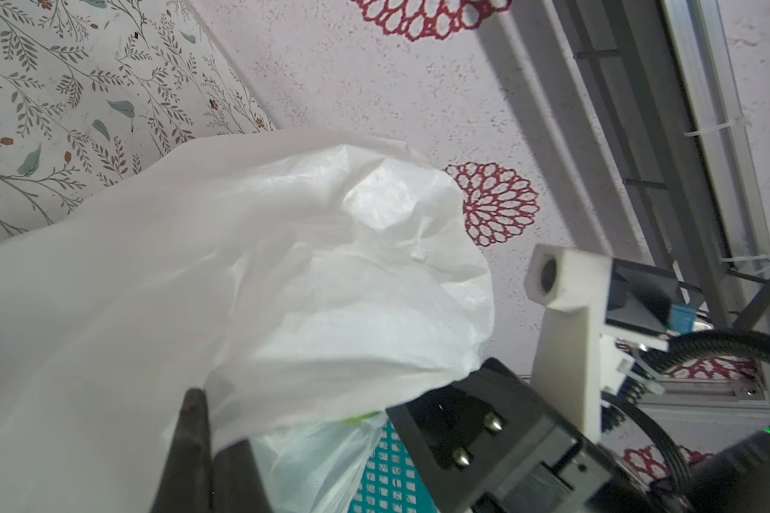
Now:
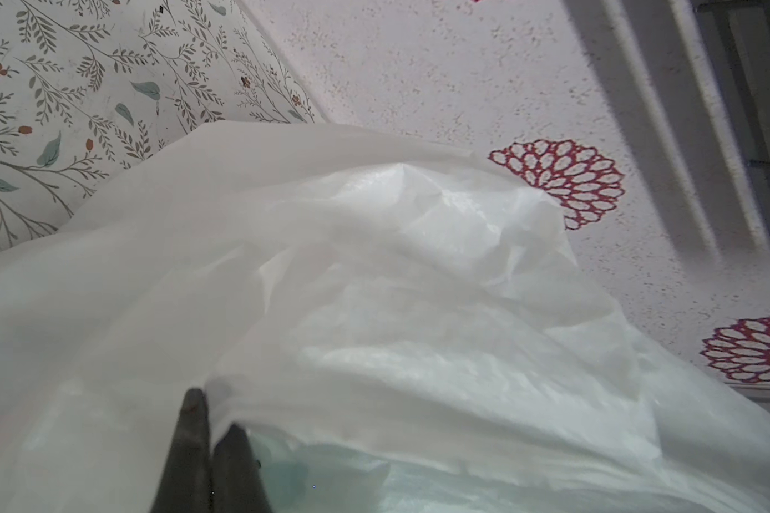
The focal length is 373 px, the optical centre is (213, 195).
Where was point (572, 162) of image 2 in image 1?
[496, 182]
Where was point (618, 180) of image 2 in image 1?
[534, 198]
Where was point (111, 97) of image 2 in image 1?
[88, 114]
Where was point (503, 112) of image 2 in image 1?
[440, 137]
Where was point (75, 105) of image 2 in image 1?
[54, 120]
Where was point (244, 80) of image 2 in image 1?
[212, 103]
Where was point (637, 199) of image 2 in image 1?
[550, 215]
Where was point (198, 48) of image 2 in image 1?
[170, 72]
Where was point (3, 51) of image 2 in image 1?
out of view
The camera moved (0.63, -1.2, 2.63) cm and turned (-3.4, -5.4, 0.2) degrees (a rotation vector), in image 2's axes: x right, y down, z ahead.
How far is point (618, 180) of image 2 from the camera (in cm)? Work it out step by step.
Same point in image 1: (534, 198)
Lens distortion: small
Without the rotation = (534, 198) rotated by (3.4, 5.4, -0.2) degrees = (601, 174)
Parallax in x = 601 - 618 = -17 px
Pixels from centre = 601 - 213 = 388 px
Depth = (focal length * move right - pixels from centre * move ahead) / parallax = (373 * 0.63 - 388 * 2.63) / (-17) = (234.99 - 1020.44) / (-17) = -785.45 / (-17) = 46.2 cm
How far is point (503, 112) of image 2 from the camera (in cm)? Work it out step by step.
Same point in image 1: (440, 137)
Lens distortion: small
Without the rotation = (440, 137) rotated by (3.4, 5.4, -0.2) degrees = (494, 109)
Parallax in x = 494 - 503 = -9 px, too small to triangulate
Estimated depth: about 47.3 cm
